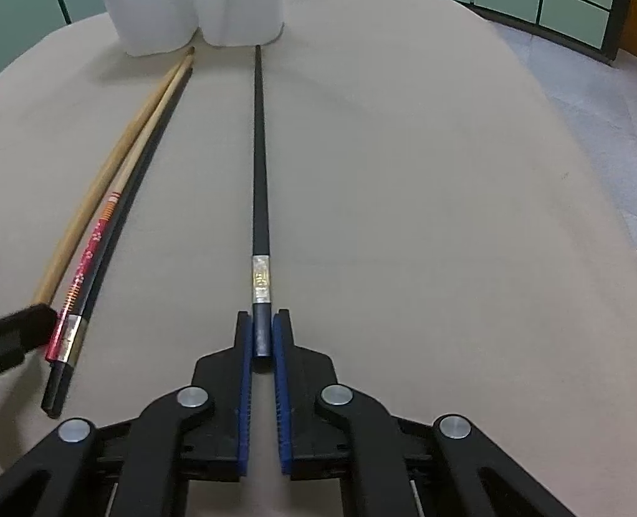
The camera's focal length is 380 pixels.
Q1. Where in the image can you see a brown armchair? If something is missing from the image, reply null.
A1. null

Q2. Which of the spot at pixel <409, 337> and the spot at pixel <354, 152> is the camera farther from?
A2. the spot at pixel <354, 152>

Q3. Need to know the nearer one: the spot at pixel <11, 384> or the spot at pixel <167, 217>.
A3. the spot at pixel <11, 384>

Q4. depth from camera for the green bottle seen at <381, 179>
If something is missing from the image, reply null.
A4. null

